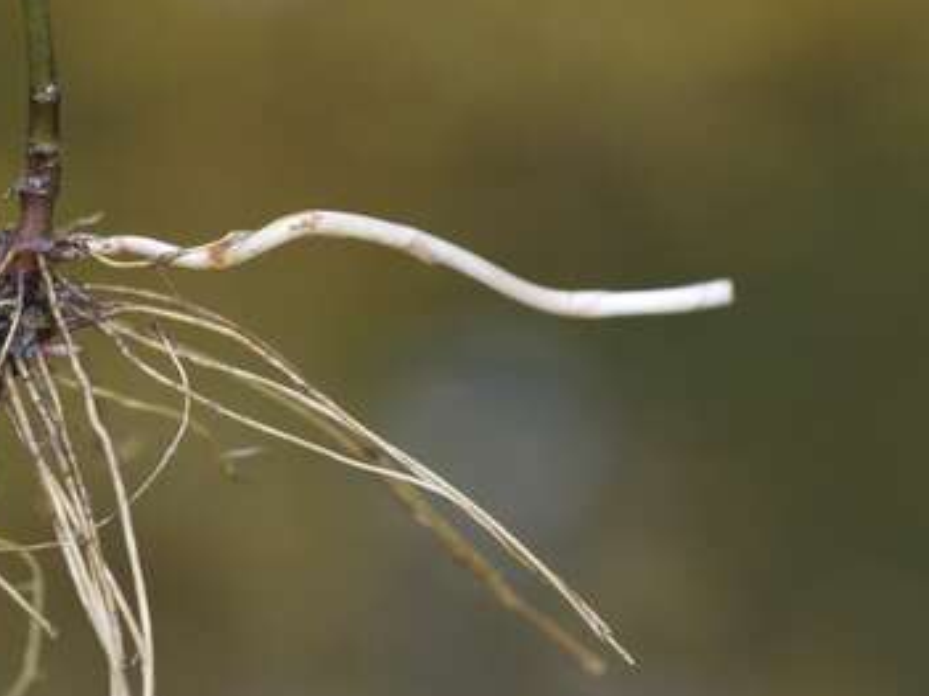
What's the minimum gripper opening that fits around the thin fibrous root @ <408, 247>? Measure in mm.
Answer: 2 mm
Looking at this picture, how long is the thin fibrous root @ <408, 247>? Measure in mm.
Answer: 55 mm
